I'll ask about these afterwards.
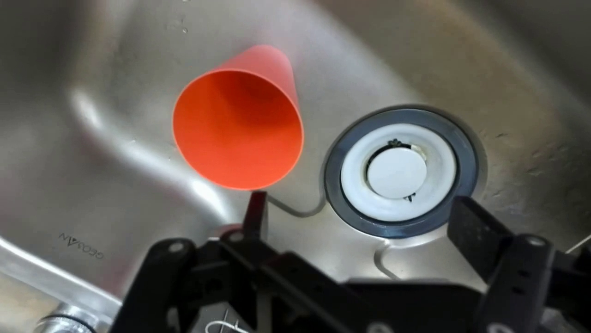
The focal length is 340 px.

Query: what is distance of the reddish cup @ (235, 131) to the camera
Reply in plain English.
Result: I'd estimate 303 millimetres.
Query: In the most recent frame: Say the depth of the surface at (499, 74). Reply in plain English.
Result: Maybe 343 millimetres.
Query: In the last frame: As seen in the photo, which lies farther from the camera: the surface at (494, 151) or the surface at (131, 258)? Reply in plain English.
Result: It would be the surface at (494, 151).
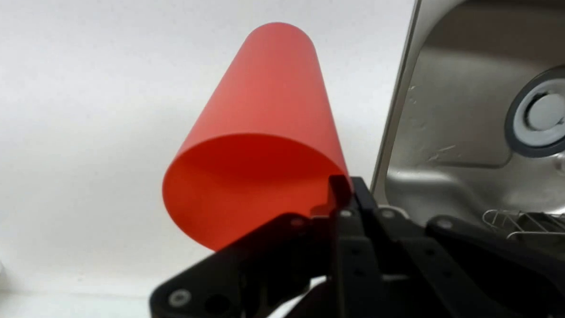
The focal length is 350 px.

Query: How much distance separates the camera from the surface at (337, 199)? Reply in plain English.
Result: It's about 145 millimetres away.
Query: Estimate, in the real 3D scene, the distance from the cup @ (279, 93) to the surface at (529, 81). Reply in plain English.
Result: About 693 millimetres apart.
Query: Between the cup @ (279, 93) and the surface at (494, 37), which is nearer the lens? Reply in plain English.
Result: The cup @ (279, 93), I think.
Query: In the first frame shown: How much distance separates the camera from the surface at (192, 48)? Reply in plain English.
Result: Roughly 351 millimetres from the viewpoint.
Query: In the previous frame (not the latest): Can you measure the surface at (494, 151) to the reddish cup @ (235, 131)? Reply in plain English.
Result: That's roughly 295 millimetres.
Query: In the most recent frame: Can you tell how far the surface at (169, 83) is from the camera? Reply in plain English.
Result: It's roughly 437 millimetres from the lens.
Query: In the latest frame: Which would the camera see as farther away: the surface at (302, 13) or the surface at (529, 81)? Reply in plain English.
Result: That would be the surface at (529, 81).
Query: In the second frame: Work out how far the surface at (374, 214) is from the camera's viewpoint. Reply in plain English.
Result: Close to 129 millimetres.
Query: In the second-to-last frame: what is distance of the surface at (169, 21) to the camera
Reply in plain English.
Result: About 338 millimetres.
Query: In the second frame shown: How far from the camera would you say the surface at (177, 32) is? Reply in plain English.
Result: It's about 413 millimetres away.
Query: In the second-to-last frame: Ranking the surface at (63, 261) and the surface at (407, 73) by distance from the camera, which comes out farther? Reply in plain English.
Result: The surface at (407, 73), by depth.
